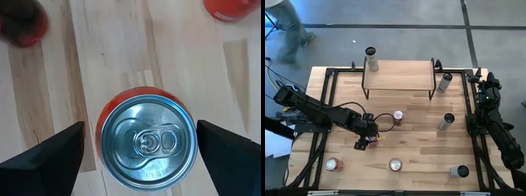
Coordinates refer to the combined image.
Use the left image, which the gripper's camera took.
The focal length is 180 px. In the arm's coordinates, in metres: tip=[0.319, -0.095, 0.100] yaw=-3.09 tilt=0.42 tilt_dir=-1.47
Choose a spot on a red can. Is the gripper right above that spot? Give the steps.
Red can: at (147, 142)
Where the gripper would land: (140, 130)
Error right in the image ≈ 0.004 m
Error up in the image ≈ -0.006 m
Image right, in the arm's axes = (cos(yaw), sin(yaw)) = (cos(-3.09), sin(-3.09)) = (-0.999, -0.052)
Image up, in the arm's axes = (-sin(yaw), cos(yaw)) = (0.052, -0.999)
Move = error right × image right + error up × image up = 0.004 × (-0.999, -0.052) + (-0.006) × (0.052, -0.999) = (-0.004, 0.006) m
New position = tip + move = (0.319, -0.095) + (-0.004, 0.006) = (0.315, -0.089) m
Distance to move = √((-0.004)² + 0.006²) = 0.007 m
Lined up (within 0.02 m)? 0.007 < 0.02, so yes
